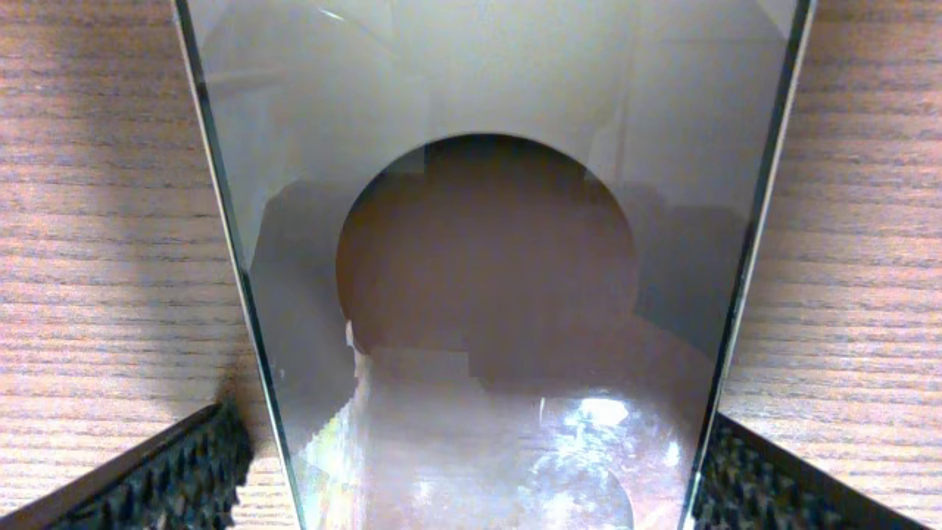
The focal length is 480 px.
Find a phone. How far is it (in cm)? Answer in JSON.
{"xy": [492, 161], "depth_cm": 6.8}
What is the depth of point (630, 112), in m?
0.065
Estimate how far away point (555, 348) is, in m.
0.081
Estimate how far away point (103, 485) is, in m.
0.065
